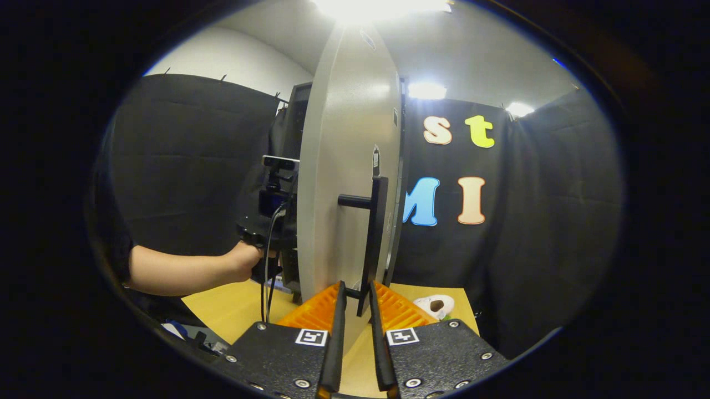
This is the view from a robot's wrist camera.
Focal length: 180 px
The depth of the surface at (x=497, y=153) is 79 centimeters.
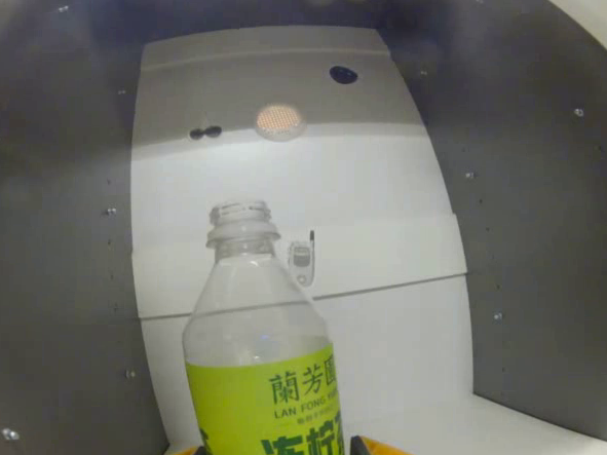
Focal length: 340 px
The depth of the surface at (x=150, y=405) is 26 centimeters.
